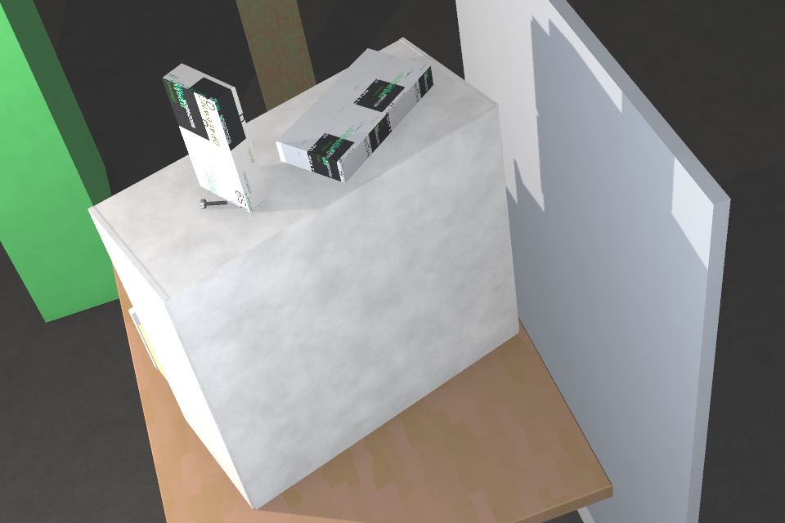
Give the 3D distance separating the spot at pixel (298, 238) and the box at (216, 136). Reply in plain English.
Estimated: 0.16 meters.

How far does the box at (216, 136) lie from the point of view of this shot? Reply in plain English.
About 1.30 meters from the camera.

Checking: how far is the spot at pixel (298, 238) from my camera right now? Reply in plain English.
Roughly 1.36 meters from the viewpoint.

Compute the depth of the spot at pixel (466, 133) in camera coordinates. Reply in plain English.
That's 1.44 meters.

